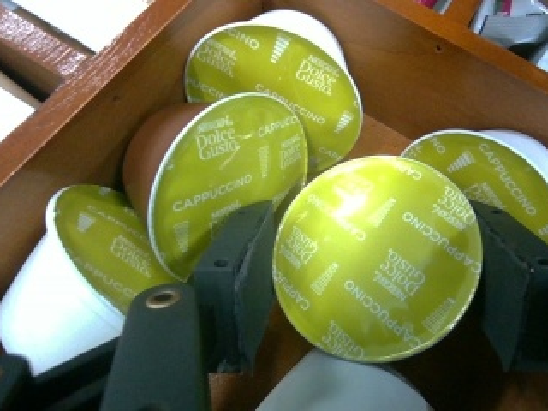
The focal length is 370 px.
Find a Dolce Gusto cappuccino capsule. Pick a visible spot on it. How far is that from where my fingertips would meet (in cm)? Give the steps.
Where the fingertips would meet: pixel (362, 230), depth ≈ 11.4 cm
Dolce Gusto cappuccino capsule: pixel (377, 261), depth ≈ 7.7 cm
Ahead = object depth − fingertip depth = 7.7 − 11.4 = -3.7 cm
Right of the fingertips ≈ 0.0 cm
Down from the fingertips ≈ 0.4 cm
Distance = √(ahead² + right² + down²) = √((-3.7)² + 0.0² + 0.4²) = 3.7 cm
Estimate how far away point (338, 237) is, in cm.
7.8
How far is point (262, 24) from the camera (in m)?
0.092
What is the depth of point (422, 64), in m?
0.112
